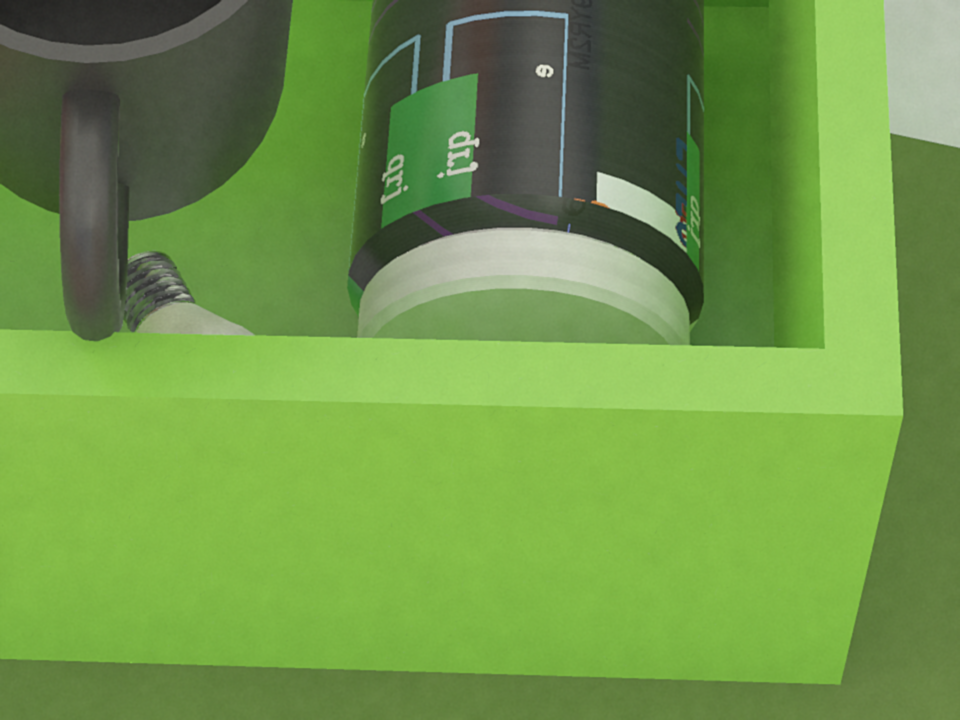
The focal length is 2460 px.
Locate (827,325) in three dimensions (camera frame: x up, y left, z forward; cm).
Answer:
(0.6, -6.3, 44.7)

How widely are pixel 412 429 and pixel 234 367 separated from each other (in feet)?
0.113

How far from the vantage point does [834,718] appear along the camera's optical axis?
0.536m

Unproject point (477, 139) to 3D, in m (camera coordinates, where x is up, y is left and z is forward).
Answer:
(0.047, 0.001, 0.520)

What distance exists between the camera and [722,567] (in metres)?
0.493

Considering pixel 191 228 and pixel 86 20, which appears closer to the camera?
pixel 86 20

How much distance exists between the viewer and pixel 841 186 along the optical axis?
46.3 cm

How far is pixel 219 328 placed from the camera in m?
0.551

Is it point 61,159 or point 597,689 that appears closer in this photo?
point 61,159

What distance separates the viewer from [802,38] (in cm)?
51.6

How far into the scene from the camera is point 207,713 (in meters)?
0.542

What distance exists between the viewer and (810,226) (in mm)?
484

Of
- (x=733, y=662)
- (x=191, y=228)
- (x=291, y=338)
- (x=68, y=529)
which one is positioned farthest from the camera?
(x=191, y=228)

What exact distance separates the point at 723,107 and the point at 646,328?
0.119 m

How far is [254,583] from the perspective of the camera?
510 millimetres

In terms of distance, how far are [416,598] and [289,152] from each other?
0.148 metres

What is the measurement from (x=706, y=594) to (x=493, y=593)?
4.4 centimetres
